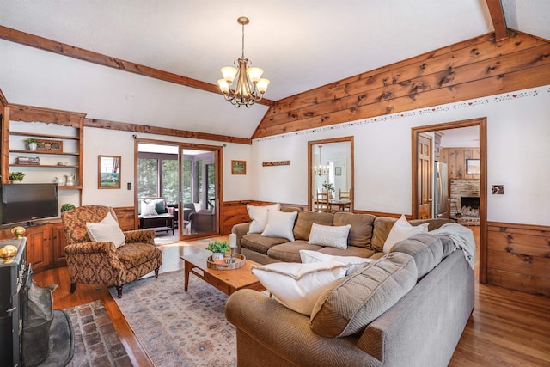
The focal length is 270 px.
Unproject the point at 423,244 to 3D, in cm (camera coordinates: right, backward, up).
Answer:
(90, -166, -37)

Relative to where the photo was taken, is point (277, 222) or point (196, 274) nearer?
point (196, 274)

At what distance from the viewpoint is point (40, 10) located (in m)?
2.78

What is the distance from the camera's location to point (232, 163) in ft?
21.9

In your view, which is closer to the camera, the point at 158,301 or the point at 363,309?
the point at 363,309

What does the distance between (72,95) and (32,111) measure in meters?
0.59

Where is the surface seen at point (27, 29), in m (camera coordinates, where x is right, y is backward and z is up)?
(-2.84, -3.14, 1.77)

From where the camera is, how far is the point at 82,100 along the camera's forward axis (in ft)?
14.4

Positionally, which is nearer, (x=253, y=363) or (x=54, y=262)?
(x=253, y=363)

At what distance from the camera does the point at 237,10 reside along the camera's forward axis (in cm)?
279

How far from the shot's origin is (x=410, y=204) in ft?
13.4

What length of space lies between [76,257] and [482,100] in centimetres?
520

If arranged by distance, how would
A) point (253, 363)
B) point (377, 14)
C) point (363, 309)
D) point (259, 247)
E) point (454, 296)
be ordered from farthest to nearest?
point (259, 247) > point (377, 14) > point (454, 296) > point (253, 363) > point (363, 309)

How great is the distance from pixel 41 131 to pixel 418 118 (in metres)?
5.73

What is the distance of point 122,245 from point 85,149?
7.38ft

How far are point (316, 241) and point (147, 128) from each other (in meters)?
4.03

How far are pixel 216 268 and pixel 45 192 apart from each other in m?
3.07

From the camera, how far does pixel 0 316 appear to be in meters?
1.45

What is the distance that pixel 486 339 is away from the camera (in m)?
2.26

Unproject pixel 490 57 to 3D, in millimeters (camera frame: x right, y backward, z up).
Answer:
(2645, -3363, 1552)

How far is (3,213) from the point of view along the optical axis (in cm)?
345

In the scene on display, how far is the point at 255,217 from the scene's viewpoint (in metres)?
4.27

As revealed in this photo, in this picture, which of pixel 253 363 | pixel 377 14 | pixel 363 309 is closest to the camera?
pixel 363 309
